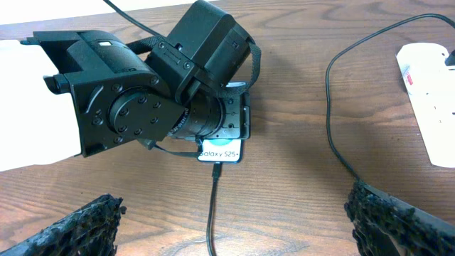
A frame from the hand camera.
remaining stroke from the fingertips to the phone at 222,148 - 258 mm
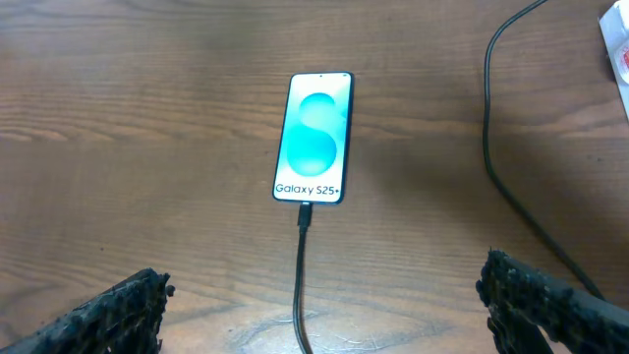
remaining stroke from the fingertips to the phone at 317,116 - 280 mm
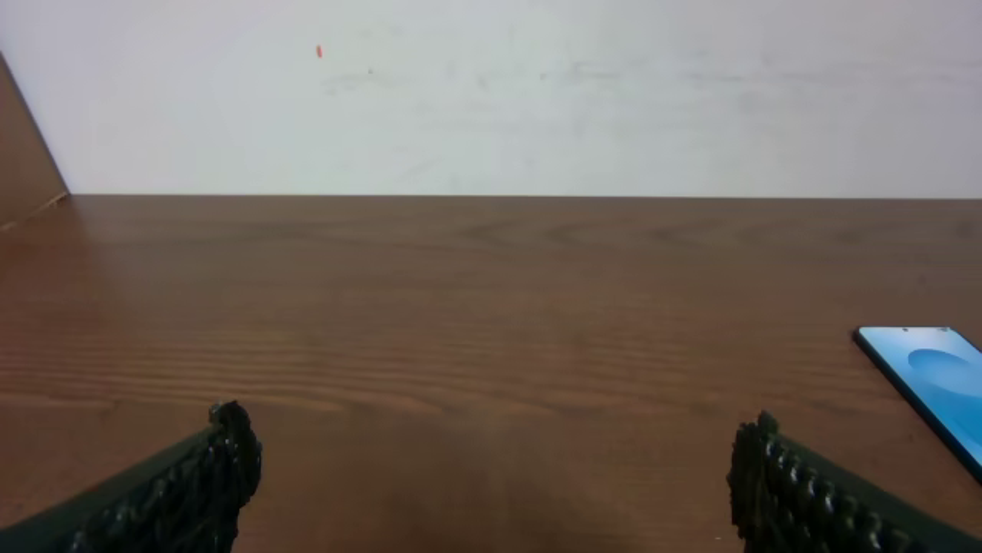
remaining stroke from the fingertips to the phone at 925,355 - 222 mm
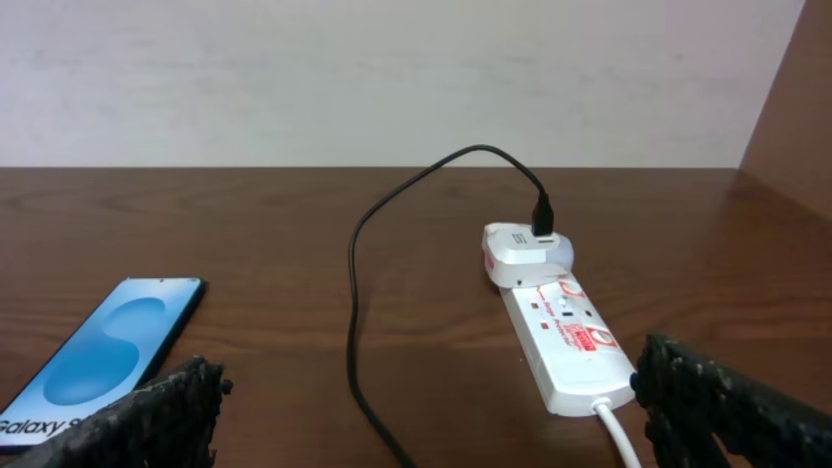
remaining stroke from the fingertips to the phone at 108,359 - 155 mm
